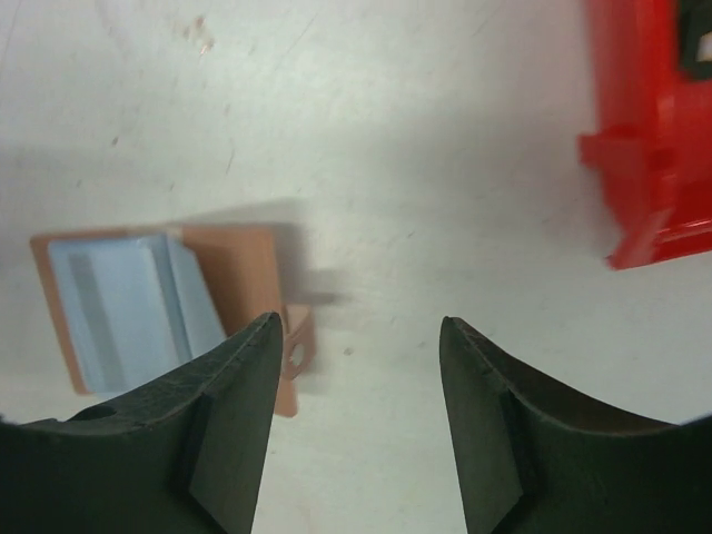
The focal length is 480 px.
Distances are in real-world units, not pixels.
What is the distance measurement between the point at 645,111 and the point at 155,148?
0.232 meters

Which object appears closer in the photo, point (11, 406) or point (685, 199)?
point (685, 199)

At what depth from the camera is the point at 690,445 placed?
0.128 ft

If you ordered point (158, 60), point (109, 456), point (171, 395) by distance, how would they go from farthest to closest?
point (158, 60) → point (171, 395) → point (109, 456)

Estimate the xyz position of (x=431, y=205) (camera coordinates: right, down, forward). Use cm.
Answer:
(4.0, -3.2, 25.4)

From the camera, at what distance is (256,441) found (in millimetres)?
115

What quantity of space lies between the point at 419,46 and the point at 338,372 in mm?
183

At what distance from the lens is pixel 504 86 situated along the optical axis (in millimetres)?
233

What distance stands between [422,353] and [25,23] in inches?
10.83

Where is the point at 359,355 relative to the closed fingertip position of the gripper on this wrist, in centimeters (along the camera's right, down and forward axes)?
(0.1, 3.4, 13.4)

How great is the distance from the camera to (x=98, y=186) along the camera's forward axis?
0.273 metres

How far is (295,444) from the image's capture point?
0.307 m

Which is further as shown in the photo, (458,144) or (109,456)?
(458,144)

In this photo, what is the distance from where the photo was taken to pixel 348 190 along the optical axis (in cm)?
25.7

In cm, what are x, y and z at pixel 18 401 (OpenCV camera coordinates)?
(-22.4, 8.9, 32.3)

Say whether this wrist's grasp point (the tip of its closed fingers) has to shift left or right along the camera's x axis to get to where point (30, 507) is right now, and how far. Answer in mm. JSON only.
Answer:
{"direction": "left", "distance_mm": 30}

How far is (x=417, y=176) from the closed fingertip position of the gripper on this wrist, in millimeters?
124

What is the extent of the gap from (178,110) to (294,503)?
25.3cm

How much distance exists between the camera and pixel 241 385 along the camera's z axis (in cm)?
10.0

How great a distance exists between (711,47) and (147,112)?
0.276m

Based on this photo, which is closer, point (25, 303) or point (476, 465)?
point (476, 465)

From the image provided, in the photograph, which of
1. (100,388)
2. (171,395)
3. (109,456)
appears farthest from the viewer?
(100,388)

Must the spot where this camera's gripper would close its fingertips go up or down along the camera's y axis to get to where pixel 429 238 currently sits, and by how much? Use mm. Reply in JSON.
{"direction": "up", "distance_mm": 33}

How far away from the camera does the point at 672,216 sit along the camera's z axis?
0.208 meters

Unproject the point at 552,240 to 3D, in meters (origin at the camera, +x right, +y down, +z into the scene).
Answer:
(0.104, -0.014, 0.251)

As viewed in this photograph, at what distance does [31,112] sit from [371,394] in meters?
0.247

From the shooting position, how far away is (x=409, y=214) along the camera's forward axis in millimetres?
256
